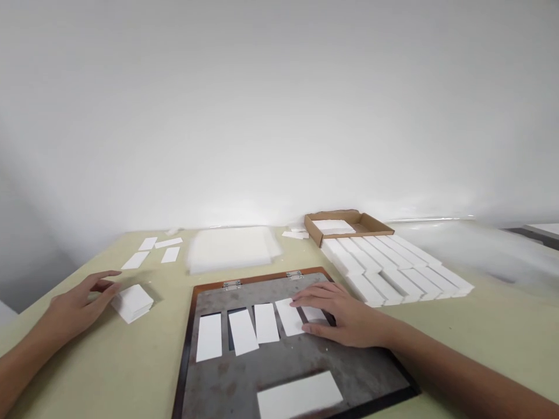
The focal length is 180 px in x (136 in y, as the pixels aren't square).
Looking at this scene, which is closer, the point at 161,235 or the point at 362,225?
the point at 161,235

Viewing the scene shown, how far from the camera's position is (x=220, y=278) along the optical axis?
1.436 ft

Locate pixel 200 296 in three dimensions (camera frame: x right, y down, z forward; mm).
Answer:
(-162, 237, 374)

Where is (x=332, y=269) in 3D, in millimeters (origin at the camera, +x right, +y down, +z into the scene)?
(138, 212, 492)

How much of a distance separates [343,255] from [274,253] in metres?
0.188

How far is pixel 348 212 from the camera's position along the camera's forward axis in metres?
0.725

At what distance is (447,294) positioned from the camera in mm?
412

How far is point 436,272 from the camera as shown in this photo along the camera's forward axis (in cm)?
45.1

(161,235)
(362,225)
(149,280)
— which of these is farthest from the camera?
(362,225)

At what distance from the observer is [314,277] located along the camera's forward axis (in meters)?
0.441

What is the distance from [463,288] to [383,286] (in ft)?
0.586

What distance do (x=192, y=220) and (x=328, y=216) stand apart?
1.715 feet

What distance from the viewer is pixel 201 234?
0.631 meters

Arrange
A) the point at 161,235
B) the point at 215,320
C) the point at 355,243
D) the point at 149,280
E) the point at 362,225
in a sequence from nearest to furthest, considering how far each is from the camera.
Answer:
the point at 215,320 < the point at 149,280 < the point at 355,243 < the point at 161,235 < the point at 362,225

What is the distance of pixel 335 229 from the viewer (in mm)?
691

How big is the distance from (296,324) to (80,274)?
1.771 feet

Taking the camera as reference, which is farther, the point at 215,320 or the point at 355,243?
the point at 355,243

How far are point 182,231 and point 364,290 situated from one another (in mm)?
596

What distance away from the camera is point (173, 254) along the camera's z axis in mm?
525

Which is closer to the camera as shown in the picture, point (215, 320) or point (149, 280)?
point (215, 320)

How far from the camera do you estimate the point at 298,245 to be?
23.23 inches

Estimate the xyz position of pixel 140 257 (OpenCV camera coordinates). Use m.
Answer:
(-0.393, 0.180, 0.506)

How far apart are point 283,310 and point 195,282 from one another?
0.710 ft
